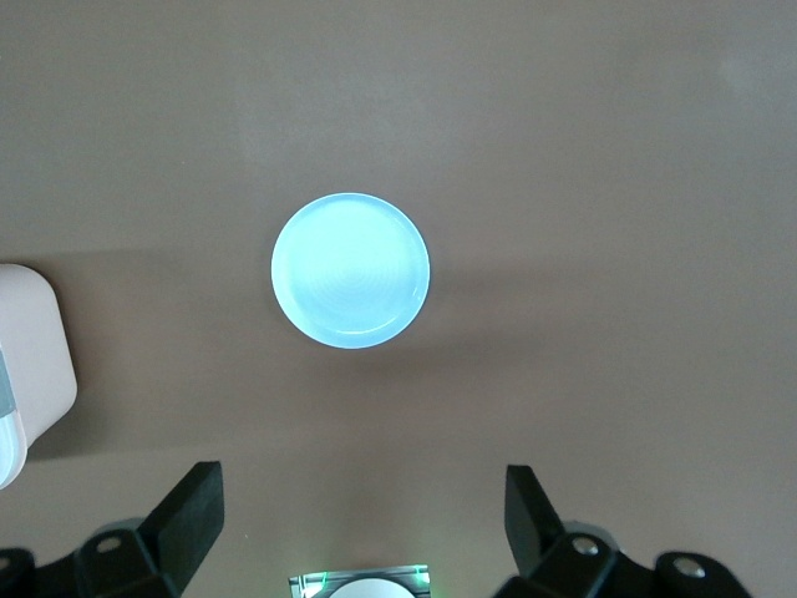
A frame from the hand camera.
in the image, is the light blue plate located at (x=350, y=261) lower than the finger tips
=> no
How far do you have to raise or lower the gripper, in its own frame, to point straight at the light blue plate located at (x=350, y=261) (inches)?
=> 2.3 up
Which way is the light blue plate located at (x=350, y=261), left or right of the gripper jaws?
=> left
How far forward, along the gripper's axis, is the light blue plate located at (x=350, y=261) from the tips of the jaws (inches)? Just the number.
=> 16.5
